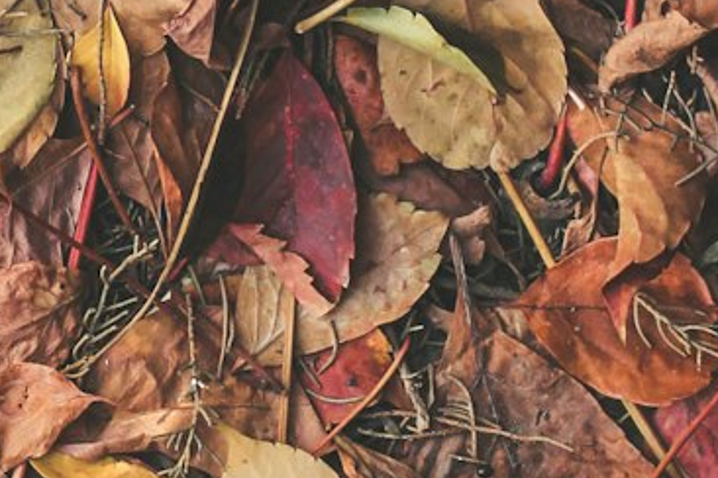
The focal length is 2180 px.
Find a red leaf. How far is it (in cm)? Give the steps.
Pixel: (299, 173)
Opposite edges: (281, 55), (330, 302)
Size in pixels = √((330 - 281)² + (302 - 55)²) = 252 px
Physical size ≈ 7.8 cm
Distance = focal length · physical size / size in pixels = 2180 · 7.8 / 252 = 67.5 cm
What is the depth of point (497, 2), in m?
0.666
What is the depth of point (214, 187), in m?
0.679
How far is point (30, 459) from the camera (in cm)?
68.0
